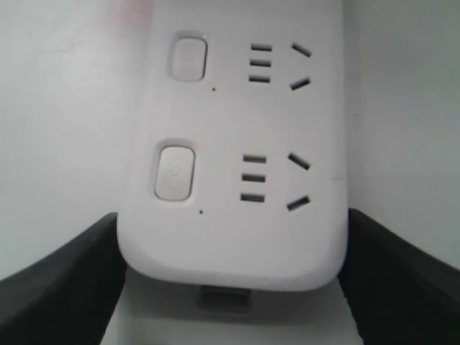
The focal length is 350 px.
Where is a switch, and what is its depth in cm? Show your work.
Location: (175, 174)
Endpoints: (171, 200), (178, 146)
Size in pixels = √((178 − 171)² + (200 − 146)²) = 54 px
True size ≈ 1.6 cm
Distance = focal length × true size / size in pixels = 350 × 1.6 / 54 = 10.4 cm
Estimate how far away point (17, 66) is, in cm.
15.0
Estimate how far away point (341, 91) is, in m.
0.11
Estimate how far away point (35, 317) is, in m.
0.07
